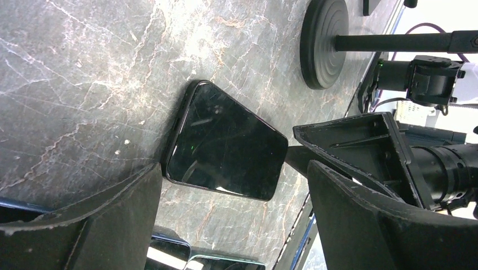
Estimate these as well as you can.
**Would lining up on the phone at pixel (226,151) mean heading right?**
no

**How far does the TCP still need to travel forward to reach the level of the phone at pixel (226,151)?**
3.1 centimetres

